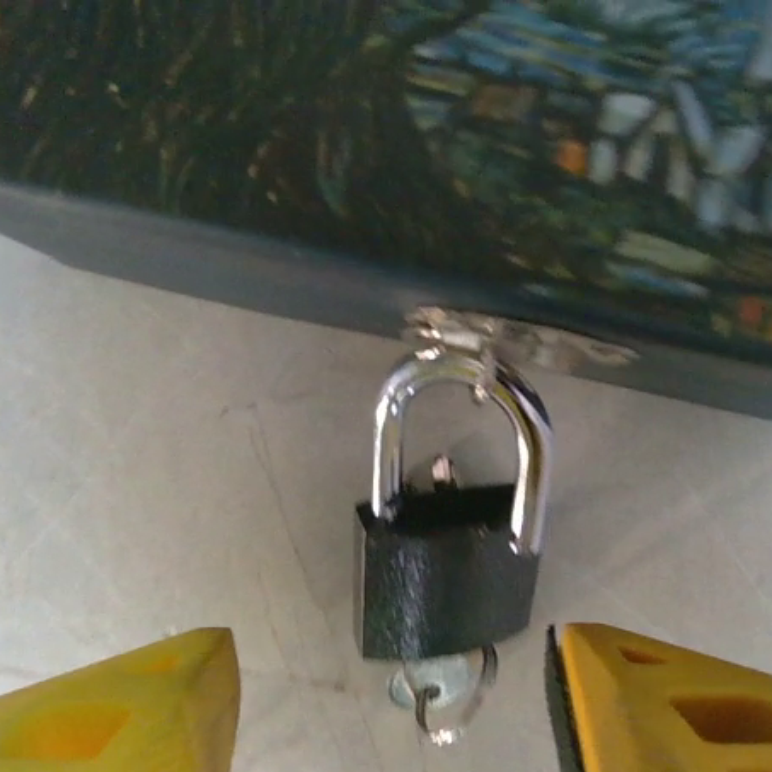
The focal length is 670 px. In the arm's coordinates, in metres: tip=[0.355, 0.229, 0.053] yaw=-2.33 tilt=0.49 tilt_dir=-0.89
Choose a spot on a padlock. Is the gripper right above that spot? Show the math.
Padlock: pixel (449, 588)
Spot straight below the gripper: (388, 629)
Gap right in the picture ≈ 0.010 m
Gap up in the picture ≈ 0.007 m
Picture right, in the arm's axes = (cos(yaw), sin(yaw)) = (cos(-2.33), sin(-2.33)) = (-0.688, -0.725)
Picture up, in the arm's axes = (-sin(yaw), cos(yaw)) = (0.725, -0.688)
Move = gap right × picture right + gap up × picture up = 0.010 × (-0.688, -0.725) + 0.007 × (0.725, -0.688) = (-0.002, -0.012) m
New position = tip + move = (0.355, 0.229) + (-0.002, -0.012) = (0.353, 0.217) m
Distance to move = √((-0.002)² + (-0.012)²) = 0.012 m
Lined up (within 0.02 m)? 0.012 < 0.02, so yes
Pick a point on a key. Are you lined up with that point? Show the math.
Key: pixel (445, 691)
Spot straight below the gripper: (388, 629)
Gap right in the picture ≈ 0.012 m
Gap up in the picture ≈ -0.018 m
Picture right, in the arm's axes = (cos(yaw), sin(yaw)) = (cos(-2.33), sin(-2.33)) = (-0.688, -0.725)
Picture up, in the arm's axes = (-sin(yaw), cos(yaw)) = (0.725, -0.688)
Move = gap right × picture right + gap up × picture up = 0.012 × (-0.688, -0.725) + (-0.018) × (0.725, -0.688) = (-0.021, 0.004) m
New position = tip + move = (0.355, 0.229) + (-0.021, 0.004) = (0.334, 0.233) m
Distance to move = √((-0.021)² + 0.004²) = 0.021 m
Lined up (within 0.02 m)? 0.021 ≥ 0.02, so no
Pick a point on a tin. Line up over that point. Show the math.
Tin: pixel (360, 137)
Spot straight below the gripper: (388, 629)
Gap right in the picture ≈ -0.006 m
Gap up in the picture ≈ 0.057 m
Picture right, in the arm's axes = (cos(yaw), sin(yaw)) = (cos(-2.33), sin(-2.33)) = (-0.688, -0.725)
Picture up, in the arm's axes = (-sin(yaw), cos(yaw)) = (0.725, -0.688)
Move = gap right × picture right + gap up × picture up = -0.006 × (-0.688, -0.725) + 0.057 × (0.725, -0.688) = (0.045, -0.035) m
New position = tip + move = (0.355, 0.229) + (0.045, -0.035) = (0.400, 0.194) m
Distance to move = √(0.045² + (-0.035)²) = 0.057 m
Lined up before moving (within 0.02 m)? 0.057 ≥ 0.02, so no
